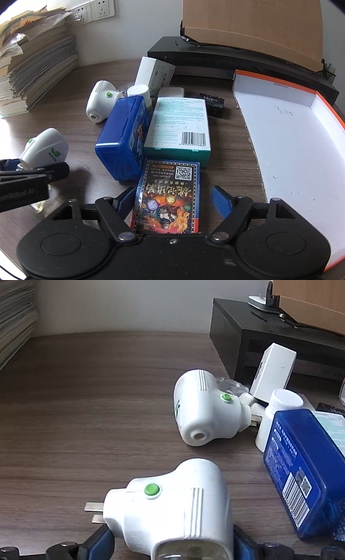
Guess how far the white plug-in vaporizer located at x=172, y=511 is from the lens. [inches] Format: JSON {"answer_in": 4.3}
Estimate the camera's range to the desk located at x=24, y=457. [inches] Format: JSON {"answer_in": 8.8}
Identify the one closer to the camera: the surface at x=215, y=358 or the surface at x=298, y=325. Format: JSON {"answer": "surface at x=298, y=325"}
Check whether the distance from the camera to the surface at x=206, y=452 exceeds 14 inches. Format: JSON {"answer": false}
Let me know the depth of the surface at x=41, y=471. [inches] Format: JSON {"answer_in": 8.3}
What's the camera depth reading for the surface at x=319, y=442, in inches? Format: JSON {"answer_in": 6.7}
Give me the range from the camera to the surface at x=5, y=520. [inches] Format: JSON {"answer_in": 6.6}
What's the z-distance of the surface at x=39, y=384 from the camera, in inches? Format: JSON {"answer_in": 13.0}
